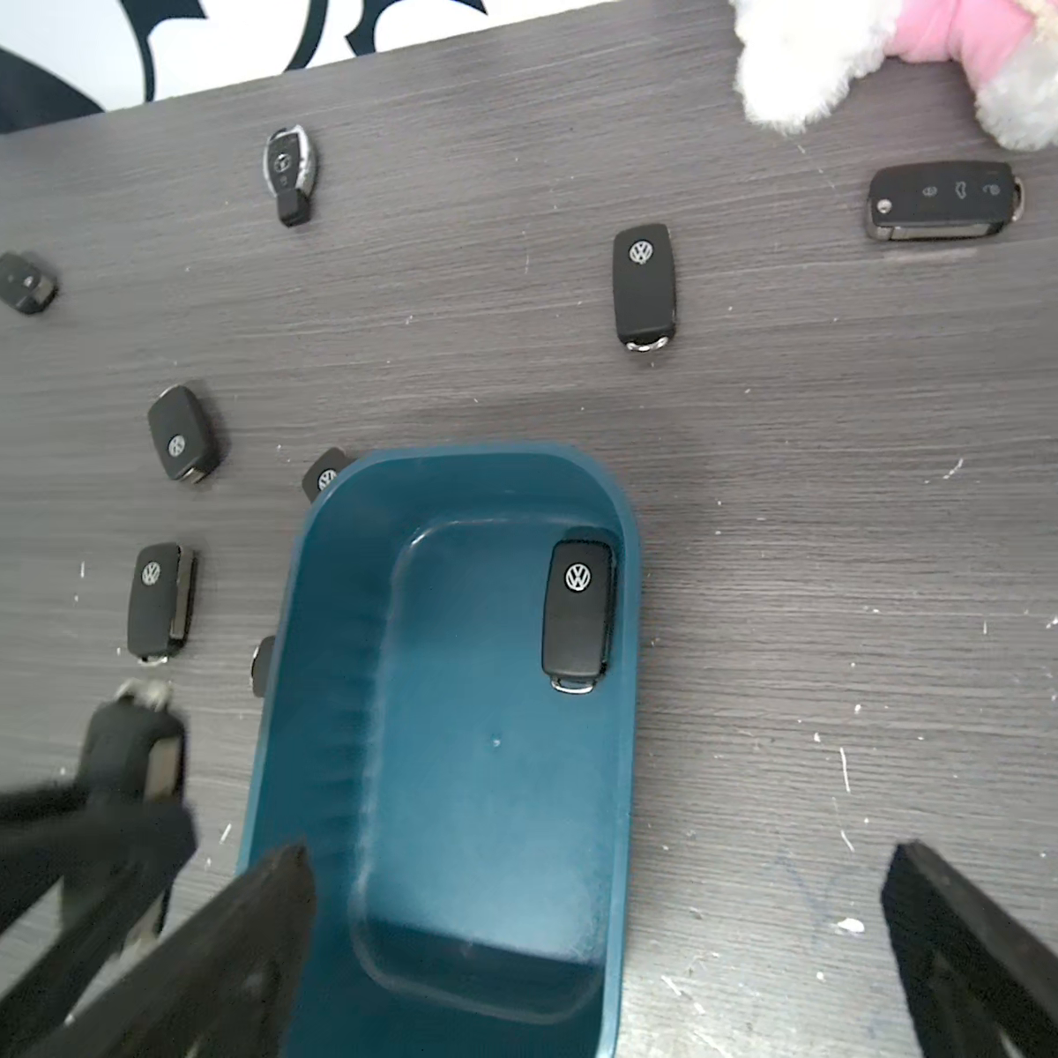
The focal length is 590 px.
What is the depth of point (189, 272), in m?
0.459
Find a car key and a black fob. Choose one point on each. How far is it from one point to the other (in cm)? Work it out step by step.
Car key: pixel (933, 200), depth ~ 29.2 cm
Black fob: pixel (180, 428), depth ~ 39.6 cm
Offset in the image plane ~ 45.6 cm
Depth offset = 39.6 - 29.2 = 10.4 cm
Distance = sqrt(offset in the image plane**2 + depth offset**2) = sqrt(45.6**2 + 10.4**2) = 46.8 cm
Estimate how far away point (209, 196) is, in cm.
47.7
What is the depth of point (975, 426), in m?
0.278
